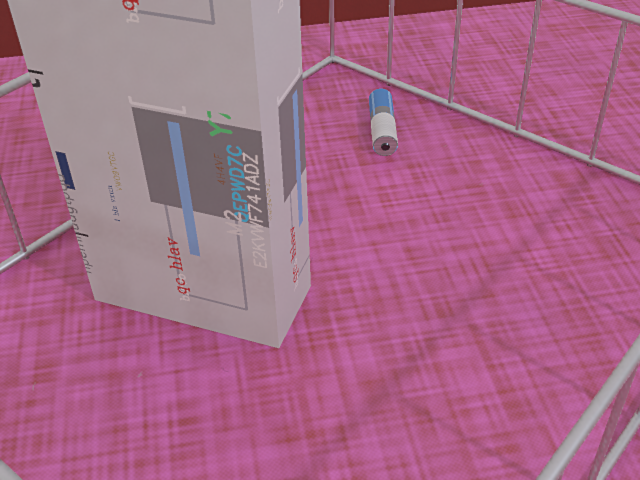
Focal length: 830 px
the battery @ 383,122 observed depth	47.3 centimeters
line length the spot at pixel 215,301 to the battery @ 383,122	16.8 centimeters
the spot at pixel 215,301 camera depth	36.0 centimeters
